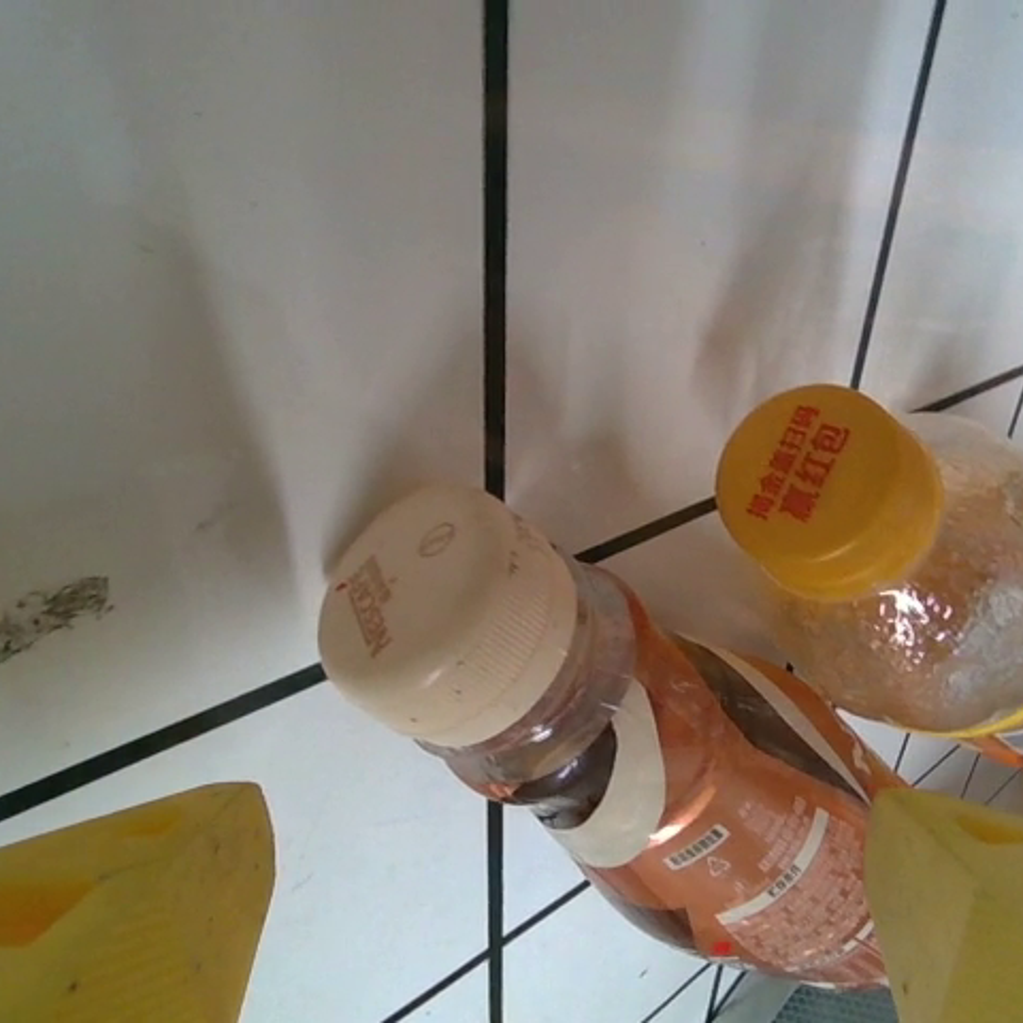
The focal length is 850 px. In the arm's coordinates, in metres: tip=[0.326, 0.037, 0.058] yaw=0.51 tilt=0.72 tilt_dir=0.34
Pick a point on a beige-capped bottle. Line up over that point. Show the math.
Beige-capped bottle: pixel (599, 747)
Going straight down, the gripper lands at: (476, 738)
Error right in the image ≈ 0.017 m
Error up in the image ≈ -0.009 m
Image right, in the arm's axes = (cos(yaw), sin(yaw)) = (cos(0.51), sin(0.51)) = (0.873, 0.488)
Image up, in the arm's axes = (-sin(yaw), cos(yaw)) = (-0.488, 0.873)
Move = error right × image right + error up × image up = 0.017 × (0.873, 0.488) + (-0.009) × (-0.488, 0.873) = (0.019, 0.000) m
New position = tip + move = (0.326, 0.037) + (0.019, 0.000) = (0.345, 0.037) m
Distance to move = √(0.019² + 0.000²) = 0.019 m
Already lined up (within 0.02 m)? 0.019 < 0.02, so yes
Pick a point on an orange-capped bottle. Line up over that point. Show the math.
Orange-capped bottle: pixel (940, 576)
Going straight down, the gripper lands at: (476, 738)
Error right in the image ≈ 0.083 m
Error up in the image ≈ -0.005 m (measured parallel to the ground, though from here the point appears above the landing spot)
Image right, in the arm's axes = (cos(yaw), sin(yaw)) = (cos(0.51), sin(0.51)) = (0.873, 0.488)
Image up, in the arm's axes = (-sin(yaw), cos(yaw)) = (-0.488, 0.873)
Move = error right × image right + error up × image up = 0.083 × (0.873, 0.488) + (-0.005) × (-0.488, 0.873) = (0.075, 0.036) m
New position = tip + move = (0.326, 0.037) + (0.075, 0.036) = (0.401, 0.073) m
Distance to move = √(0.075² + 0.036²) = 0.083 m
Already lined up (within 0.02 m)? 0.083 ≥ 0.02, so no
